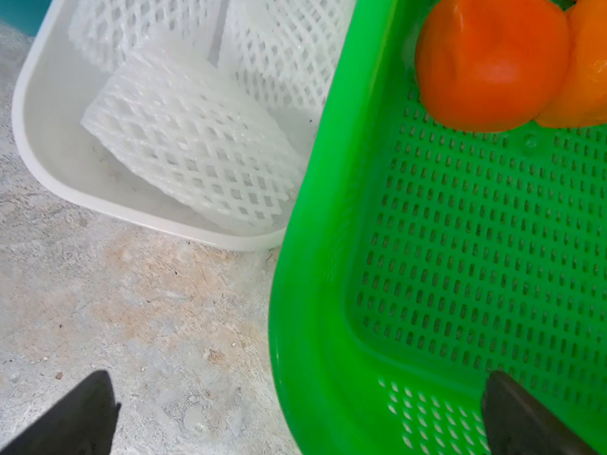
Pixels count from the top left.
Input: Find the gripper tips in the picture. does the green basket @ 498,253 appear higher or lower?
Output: Higher
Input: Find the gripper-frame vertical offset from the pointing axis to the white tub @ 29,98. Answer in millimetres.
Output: Up 38 millimetres
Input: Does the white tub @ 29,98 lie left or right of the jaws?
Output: Left
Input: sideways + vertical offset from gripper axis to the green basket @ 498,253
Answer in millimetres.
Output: Right 126 millimetres and down 57 millimetres
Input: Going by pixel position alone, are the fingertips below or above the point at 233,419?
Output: Above
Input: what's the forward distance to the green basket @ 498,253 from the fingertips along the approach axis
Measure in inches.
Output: 4.9 inches
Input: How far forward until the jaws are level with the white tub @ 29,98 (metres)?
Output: 0.112 metres
